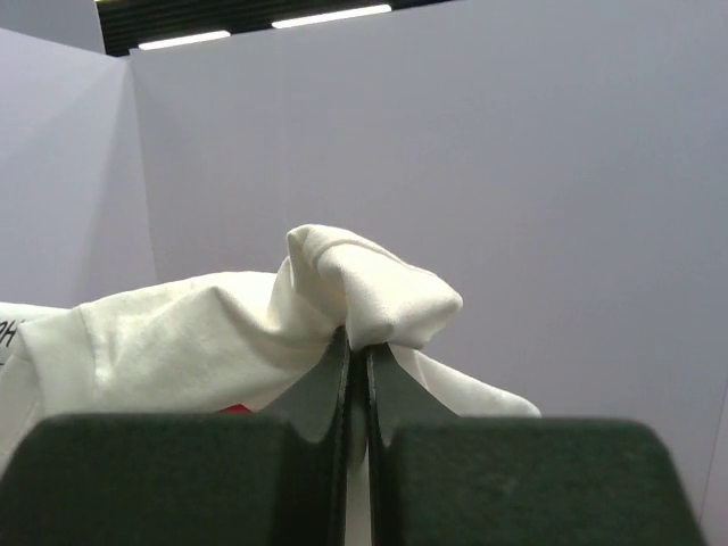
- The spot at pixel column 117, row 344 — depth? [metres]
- 0.173 metres
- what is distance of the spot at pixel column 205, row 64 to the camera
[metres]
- 0.963 metres
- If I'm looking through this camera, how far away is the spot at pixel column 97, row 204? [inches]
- 38.4 inches
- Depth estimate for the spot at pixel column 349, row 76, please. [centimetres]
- 84.8 centimetres
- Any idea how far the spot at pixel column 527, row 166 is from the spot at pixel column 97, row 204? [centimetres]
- 89.2 centimetres
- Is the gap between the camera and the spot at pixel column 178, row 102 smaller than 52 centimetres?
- Nope
